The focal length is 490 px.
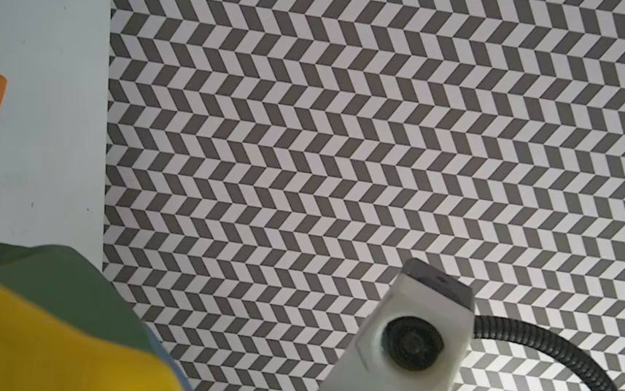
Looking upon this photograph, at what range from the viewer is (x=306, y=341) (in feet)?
2.227

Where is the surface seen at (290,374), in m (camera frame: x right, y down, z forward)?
(-0.031, 0.245, 0.689)

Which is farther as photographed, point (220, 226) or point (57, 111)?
point (220, 226)

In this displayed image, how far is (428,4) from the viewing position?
1.945 ft

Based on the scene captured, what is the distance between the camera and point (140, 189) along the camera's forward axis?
2.051 ft

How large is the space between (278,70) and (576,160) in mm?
370

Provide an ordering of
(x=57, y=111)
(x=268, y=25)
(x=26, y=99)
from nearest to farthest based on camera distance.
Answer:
(x=26, y=99), (x=57, y=111), (x=268, y=25)

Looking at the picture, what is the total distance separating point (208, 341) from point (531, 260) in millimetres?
443

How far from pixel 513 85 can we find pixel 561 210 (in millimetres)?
157

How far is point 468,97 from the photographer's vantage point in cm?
61.2

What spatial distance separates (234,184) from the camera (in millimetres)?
631

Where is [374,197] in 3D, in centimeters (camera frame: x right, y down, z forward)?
(7.9, 0.6, 63.9)

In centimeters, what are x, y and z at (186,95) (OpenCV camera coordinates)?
(-15.3, -11.1, 60.7)

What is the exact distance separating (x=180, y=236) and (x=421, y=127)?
33.3 centimetres

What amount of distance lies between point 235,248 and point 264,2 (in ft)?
0.932

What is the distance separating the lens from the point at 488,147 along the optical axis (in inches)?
24.54

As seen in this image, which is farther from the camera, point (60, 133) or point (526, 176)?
point (526, 176)

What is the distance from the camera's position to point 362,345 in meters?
0.195

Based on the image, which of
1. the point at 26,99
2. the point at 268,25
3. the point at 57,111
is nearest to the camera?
the point at 26,99

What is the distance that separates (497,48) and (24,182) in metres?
0.514

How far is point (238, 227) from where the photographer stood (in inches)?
25.34

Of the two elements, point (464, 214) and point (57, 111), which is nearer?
point (57, 111)

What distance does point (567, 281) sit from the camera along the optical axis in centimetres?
65.4
